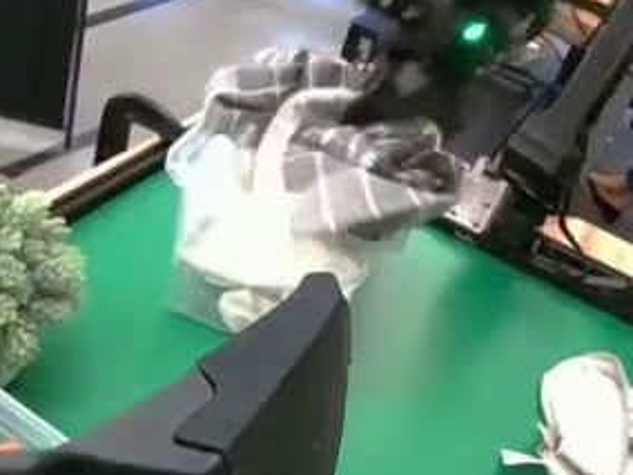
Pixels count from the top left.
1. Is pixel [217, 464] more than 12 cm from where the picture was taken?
No.
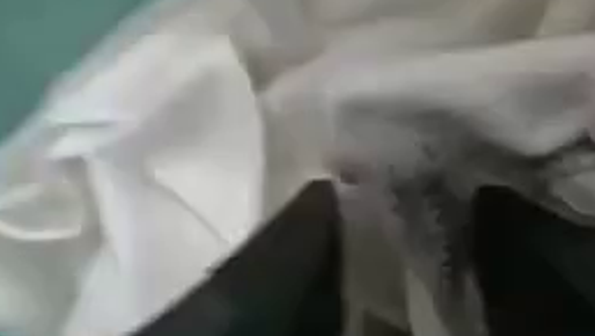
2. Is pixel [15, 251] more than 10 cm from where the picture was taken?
Yes.
